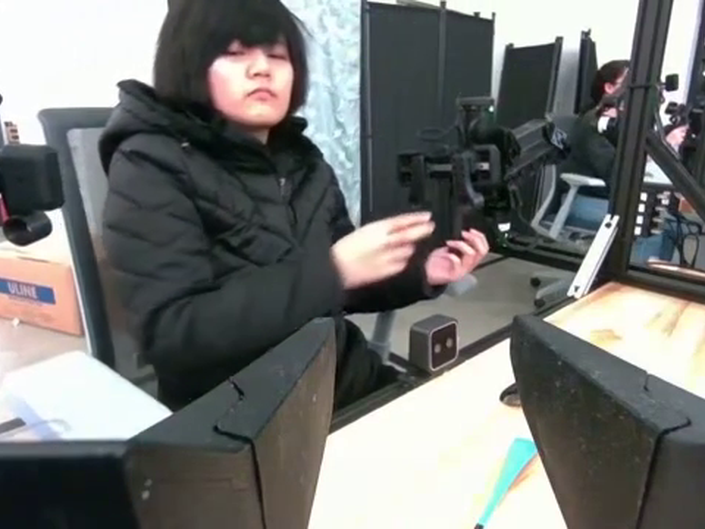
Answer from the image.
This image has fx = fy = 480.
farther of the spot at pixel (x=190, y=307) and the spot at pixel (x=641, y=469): spot at pixel (x=190, y=307)
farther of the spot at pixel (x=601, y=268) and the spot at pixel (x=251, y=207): spot at pixel (x=601, y=268)
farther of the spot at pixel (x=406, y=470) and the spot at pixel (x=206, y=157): spot at pixel (x=206, y=157)
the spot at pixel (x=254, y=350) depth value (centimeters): 53.7
